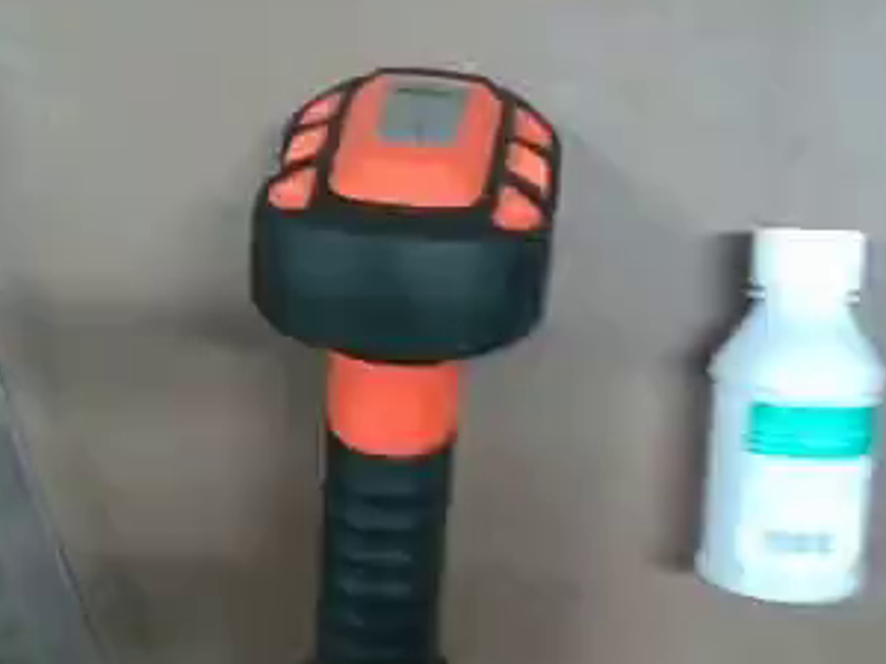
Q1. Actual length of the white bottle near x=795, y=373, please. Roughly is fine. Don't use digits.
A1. Ninety-eight millimetres

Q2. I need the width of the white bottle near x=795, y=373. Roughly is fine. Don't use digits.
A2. Forty-two millimetres

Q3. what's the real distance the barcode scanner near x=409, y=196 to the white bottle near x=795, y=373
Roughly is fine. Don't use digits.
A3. One hundred fifteen millimetres

